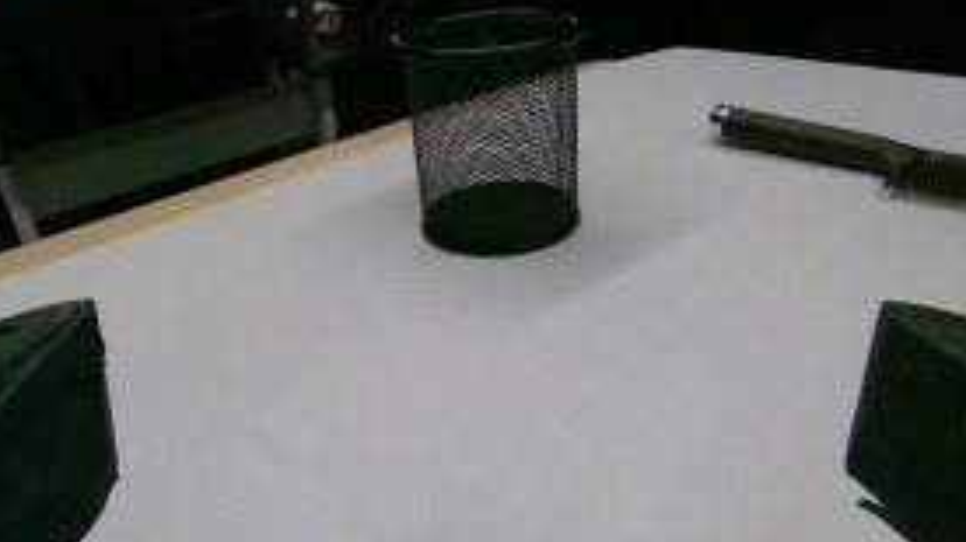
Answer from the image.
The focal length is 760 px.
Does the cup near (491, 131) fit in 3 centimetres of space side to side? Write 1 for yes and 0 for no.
0

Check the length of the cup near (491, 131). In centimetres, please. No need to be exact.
12 centimetres

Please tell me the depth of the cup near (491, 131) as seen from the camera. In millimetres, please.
343 millimetres

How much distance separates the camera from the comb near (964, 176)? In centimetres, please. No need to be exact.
37 centimetres

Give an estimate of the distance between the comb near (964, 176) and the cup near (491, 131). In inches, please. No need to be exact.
9 inches

